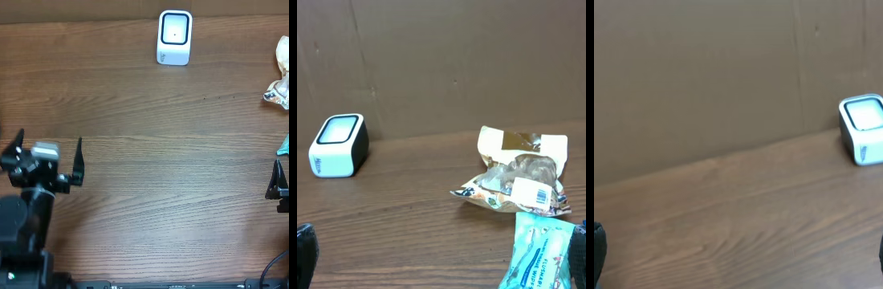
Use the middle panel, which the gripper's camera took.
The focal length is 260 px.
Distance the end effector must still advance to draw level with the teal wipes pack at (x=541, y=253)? Still 11.6 cm.
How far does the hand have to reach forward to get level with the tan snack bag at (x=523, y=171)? Around 26.7 cm forward.
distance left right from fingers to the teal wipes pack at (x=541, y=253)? For the teal wipes pack at (x=541, y=253): 9.8 cm to the right.
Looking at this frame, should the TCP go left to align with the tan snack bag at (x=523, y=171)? nope
